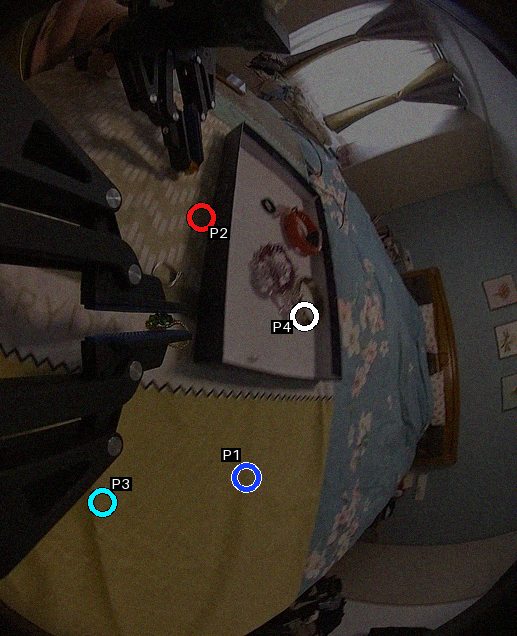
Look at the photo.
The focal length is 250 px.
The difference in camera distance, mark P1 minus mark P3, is 8 cm.
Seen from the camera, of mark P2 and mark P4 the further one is mark P4.
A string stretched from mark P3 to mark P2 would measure 23 cm.
